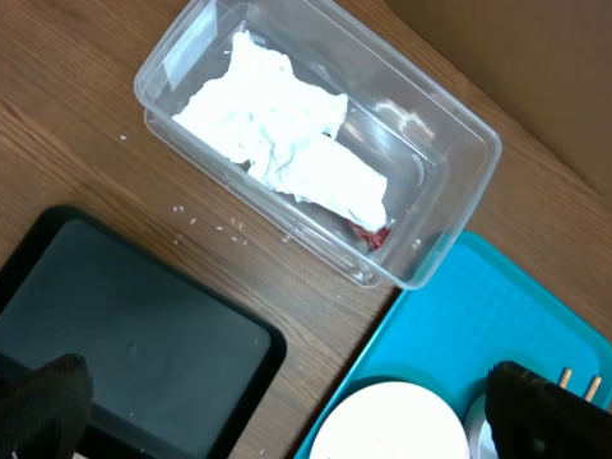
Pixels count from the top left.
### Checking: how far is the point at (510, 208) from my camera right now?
roughly 21.2 inches

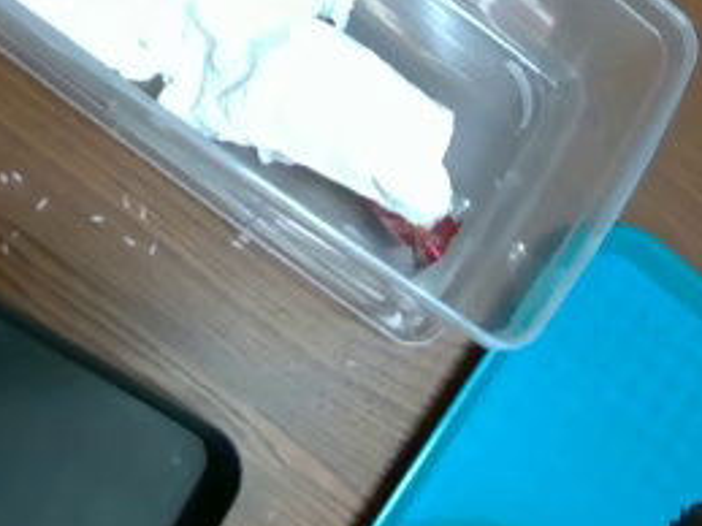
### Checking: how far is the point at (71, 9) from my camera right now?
roughly 16.7 inches

